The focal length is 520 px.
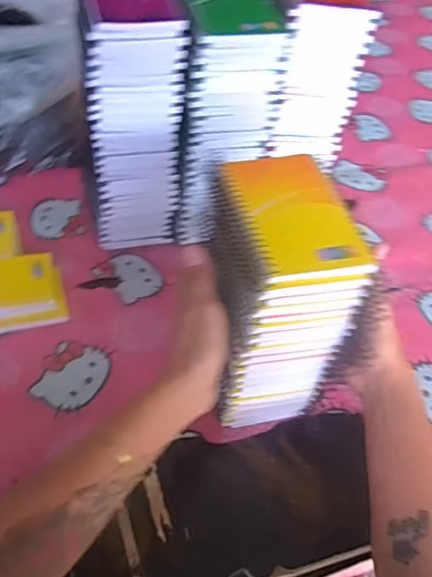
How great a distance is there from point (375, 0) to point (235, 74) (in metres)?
1.021

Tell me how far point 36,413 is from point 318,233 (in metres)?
0.329

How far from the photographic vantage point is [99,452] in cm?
36.2

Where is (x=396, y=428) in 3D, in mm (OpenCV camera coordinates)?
(148, 117, 445)

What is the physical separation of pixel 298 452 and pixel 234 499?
0.274 ft

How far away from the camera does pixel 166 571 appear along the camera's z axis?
1.449 ft

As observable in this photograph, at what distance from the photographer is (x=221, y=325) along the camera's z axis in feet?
1.337

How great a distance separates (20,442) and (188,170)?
34.7cm

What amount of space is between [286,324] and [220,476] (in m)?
0.186

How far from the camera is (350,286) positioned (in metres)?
0.403

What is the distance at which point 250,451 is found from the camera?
533 millimetres

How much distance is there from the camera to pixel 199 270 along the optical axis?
42.9 cm

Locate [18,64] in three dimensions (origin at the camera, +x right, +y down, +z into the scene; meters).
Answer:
(-0.241, -0.273, 0.627)

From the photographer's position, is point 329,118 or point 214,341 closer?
point 214,341

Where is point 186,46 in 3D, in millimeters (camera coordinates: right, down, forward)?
(-29, -225, 492)

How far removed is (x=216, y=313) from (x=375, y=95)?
79.7 centimetres

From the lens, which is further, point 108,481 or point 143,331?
point 143,331

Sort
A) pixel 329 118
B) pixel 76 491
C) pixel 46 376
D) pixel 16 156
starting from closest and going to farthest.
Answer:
1. pixel 76 491
2. pixel 46 376
3. pixel 329 118
4. pixel 16 156

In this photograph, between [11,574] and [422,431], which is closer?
[11,574]

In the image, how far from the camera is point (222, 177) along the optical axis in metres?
0.430

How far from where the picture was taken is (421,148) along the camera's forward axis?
3.059 feet

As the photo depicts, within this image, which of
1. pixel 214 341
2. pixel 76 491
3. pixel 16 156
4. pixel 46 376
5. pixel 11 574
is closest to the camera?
pixel 11 574

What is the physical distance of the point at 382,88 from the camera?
1052mm
